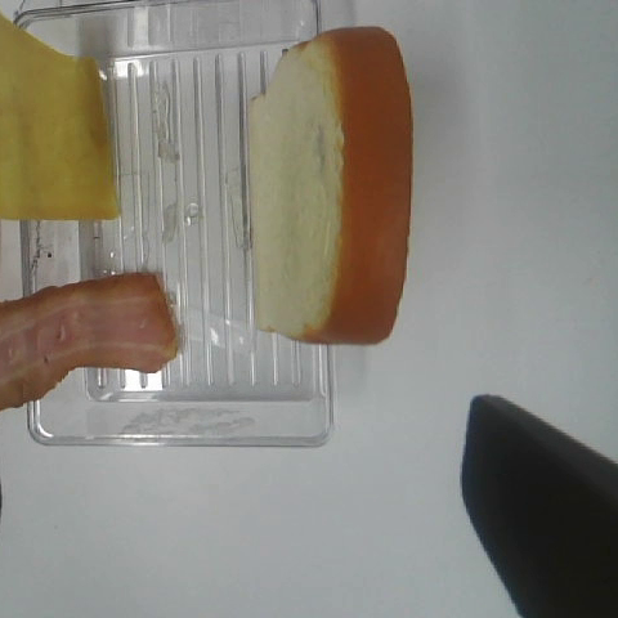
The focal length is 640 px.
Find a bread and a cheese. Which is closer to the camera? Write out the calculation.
Bread: at (331, 128), depth ≈ 18.2 cm
Cheese: at (52, 166), depth ≈ 29.1 cm
Compare the depths: 18.2 < 29.1
Closer to the camera: bread
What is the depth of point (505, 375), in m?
0.299
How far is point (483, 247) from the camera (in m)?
0.299
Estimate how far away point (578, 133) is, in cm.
29.1
